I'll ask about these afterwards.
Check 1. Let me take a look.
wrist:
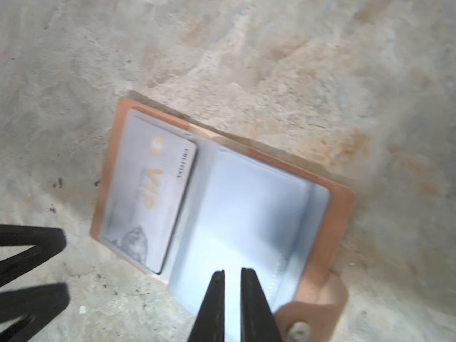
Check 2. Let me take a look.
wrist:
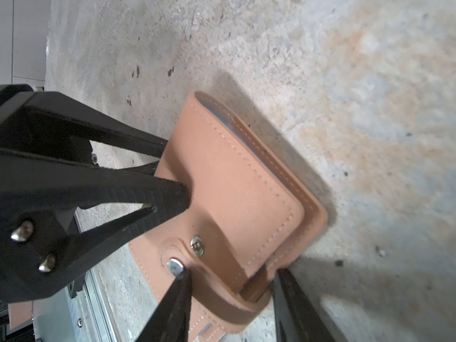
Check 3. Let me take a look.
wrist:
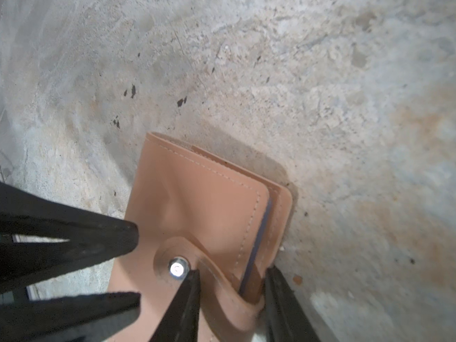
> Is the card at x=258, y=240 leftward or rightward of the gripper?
right
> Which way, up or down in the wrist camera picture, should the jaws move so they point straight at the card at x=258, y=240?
up
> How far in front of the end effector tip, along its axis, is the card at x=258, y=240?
approx. 1.0 cm
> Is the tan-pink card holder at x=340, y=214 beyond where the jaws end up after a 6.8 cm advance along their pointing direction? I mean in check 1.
no
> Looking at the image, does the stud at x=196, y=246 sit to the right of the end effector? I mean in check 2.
no
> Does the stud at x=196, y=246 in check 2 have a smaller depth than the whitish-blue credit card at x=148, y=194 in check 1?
yes
